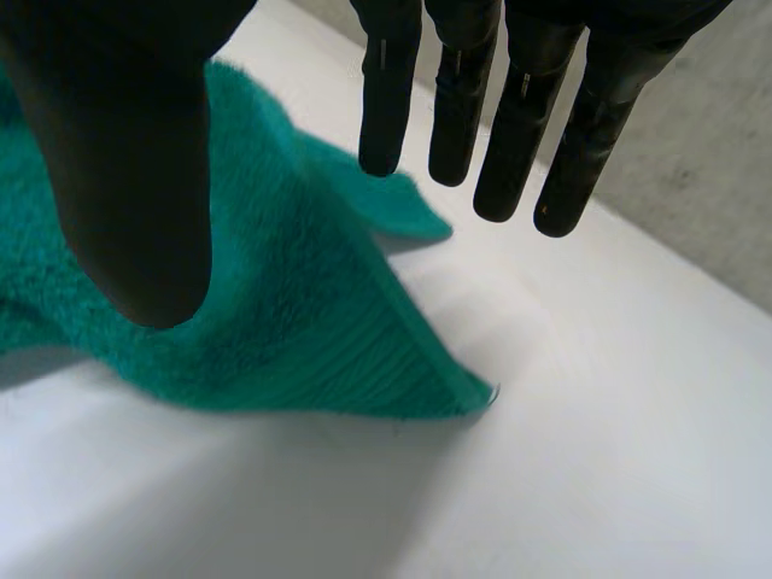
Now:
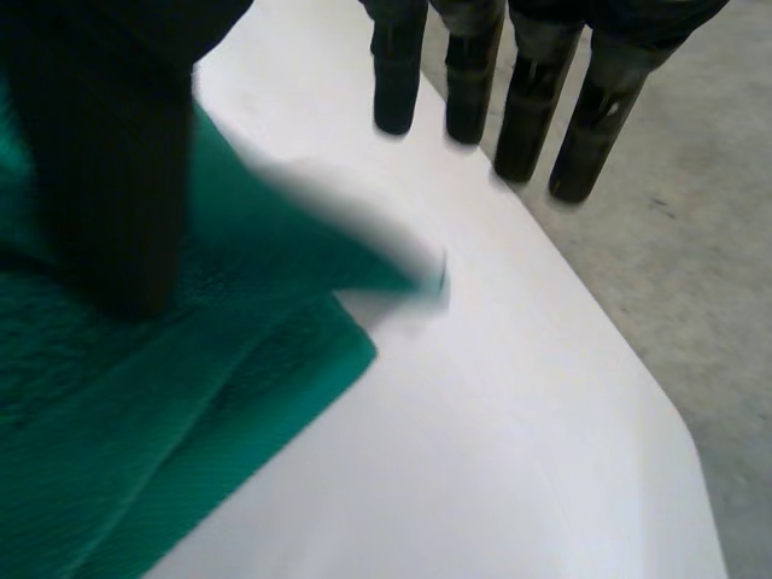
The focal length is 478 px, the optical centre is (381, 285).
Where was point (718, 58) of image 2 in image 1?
out of view
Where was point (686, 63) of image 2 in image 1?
out of view
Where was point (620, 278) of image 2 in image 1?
out of view
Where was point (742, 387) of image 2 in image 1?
out of view
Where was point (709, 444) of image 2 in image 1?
out of view
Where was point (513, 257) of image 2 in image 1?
[750, 348]
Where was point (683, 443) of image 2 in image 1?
out of view
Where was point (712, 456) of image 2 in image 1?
out of view
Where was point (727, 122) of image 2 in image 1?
out of view
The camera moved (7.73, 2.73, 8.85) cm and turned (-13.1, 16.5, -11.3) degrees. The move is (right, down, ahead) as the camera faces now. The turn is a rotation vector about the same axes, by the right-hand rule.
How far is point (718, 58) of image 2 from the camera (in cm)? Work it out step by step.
Match in image 1: out of view, so can't triangulate
Estimated depth ~ 41.8 cm
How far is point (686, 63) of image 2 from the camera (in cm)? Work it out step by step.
Match in image 1: out of view, so can't triangulate
Estimated depth ~ 42.9 cm
